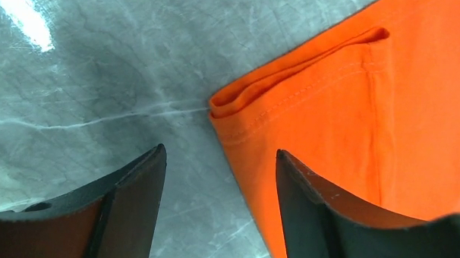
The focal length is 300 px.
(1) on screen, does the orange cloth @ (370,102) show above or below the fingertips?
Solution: above
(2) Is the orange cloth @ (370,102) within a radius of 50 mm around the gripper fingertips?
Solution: no
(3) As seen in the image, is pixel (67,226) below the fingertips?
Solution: yes
